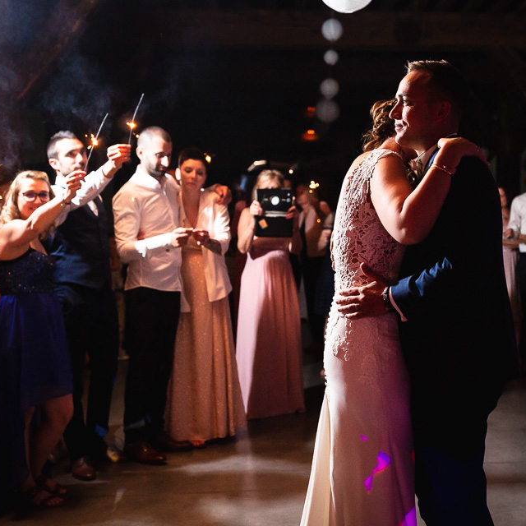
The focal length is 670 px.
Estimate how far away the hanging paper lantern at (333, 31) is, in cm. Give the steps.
Edge pixels: (332, 17), (332, 41)
Real size ≈ 25.3 cm
Apparent size = 41 − 17 = 24 px
Distance = focal length × real size ÷ apparent size = 670 × 25.3 ÷ 24 = 706.3 cm
